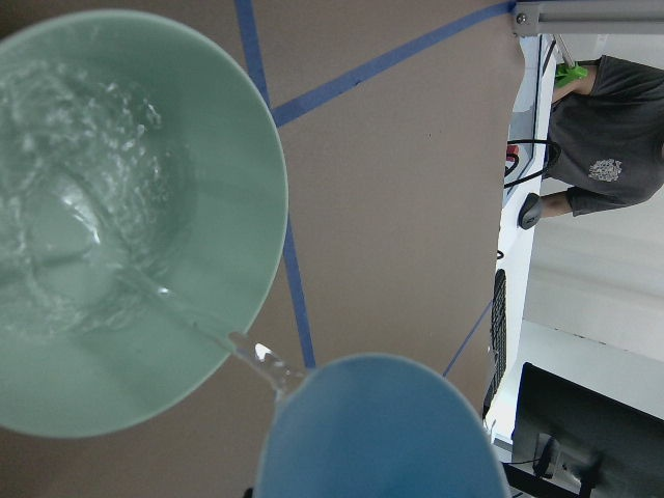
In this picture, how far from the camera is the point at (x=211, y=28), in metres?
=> 0.193
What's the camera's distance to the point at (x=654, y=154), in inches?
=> 61.2
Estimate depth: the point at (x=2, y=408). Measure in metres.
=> 0.120
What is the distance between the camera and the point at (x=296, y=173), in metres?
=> 0.259
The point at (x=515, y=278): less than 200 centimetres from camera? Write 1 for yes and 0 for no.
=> 1
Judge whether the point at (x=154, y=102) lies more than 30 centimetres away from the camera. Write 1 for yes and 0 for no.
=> 0
